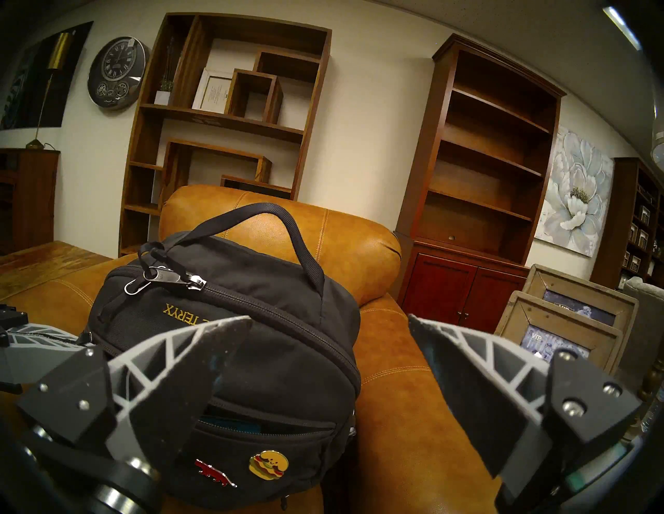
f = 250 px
Query: Report the depth value at the surface at [117, 66].
Result: 1.46 m.
Query: So how far is the surface at [442, 486] from the surface at [122, 59]?
Result: 2.70 m.
Query: Let me know the depth of the surface at [442, 486].
Result: 0.24 m.
Query: What's the z-distance of the surface at [528, 195] from the camera?
Result: 1.65 m.
Query: Which is closest to the camera between the surface at [187, 55] and the surface at [513, 58]?
Result: The surface at [187, 55].
Query: What is the distance between the surface at [452, 40] and the surface at [117, 66], measured point to point?
Result: 2.37 m.
Query: Taking depth into account, what's the distance between the surface at [513, 58] and the surface at [528, 195]?
Result: 1.15 m.
Query: Depth reading at the surface at [452, 40]?
Result: 1.32 m.
